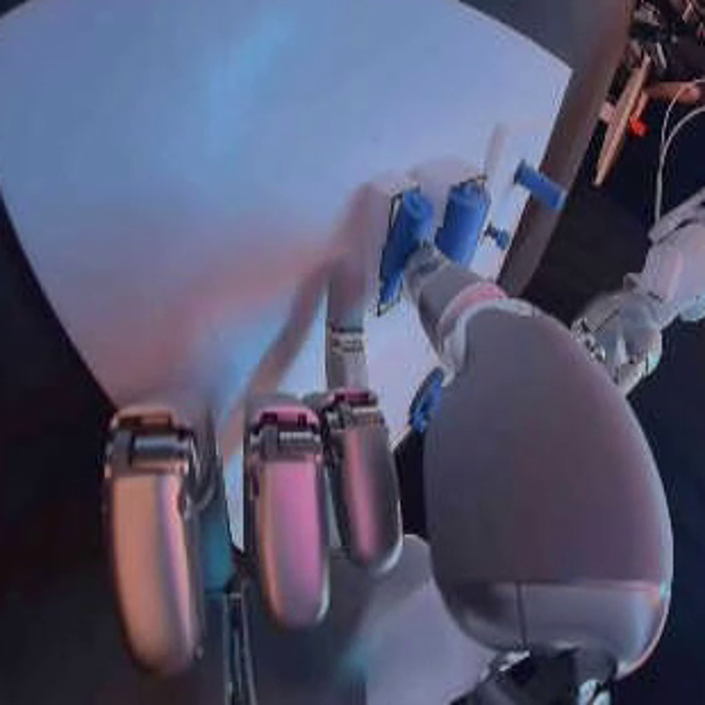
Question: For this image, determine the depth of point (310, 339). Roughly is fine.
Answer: 0.15 m

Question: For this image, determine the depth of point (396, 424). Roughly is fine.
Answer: 0.35 m

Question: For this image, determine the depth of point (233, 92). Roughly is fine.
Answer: 0.07 m

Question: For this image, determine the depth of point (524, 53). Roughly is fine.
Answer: 0.15 m

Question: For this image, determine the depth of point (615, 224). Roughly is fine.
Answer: 1.31 m

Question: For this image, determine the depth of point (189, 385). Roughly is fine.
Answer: 0.11 m

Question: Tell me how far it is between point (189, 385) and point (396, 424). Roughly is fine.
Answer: 0.27 m

